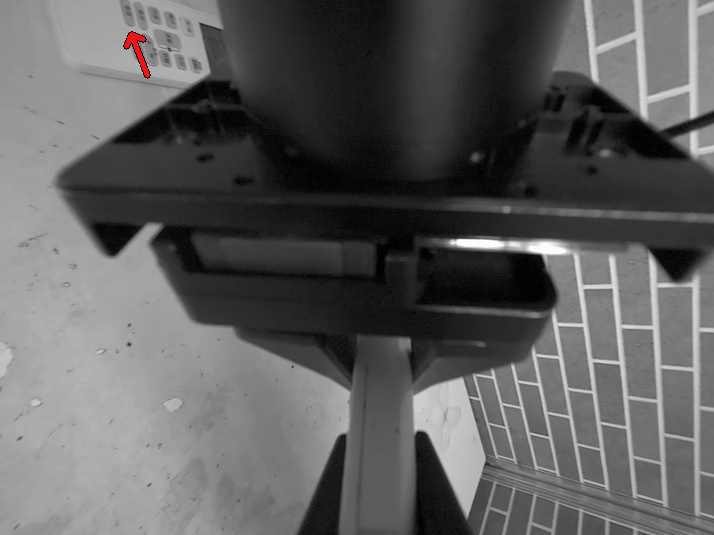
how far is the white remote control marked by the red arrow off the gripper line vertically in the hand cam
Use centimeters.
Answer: 11.7 centimetres up.
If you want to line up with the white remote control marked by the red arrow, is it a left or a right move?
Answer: Left.
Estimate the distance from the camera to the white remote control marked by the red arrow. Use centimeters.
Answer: 22.0 centimetres.
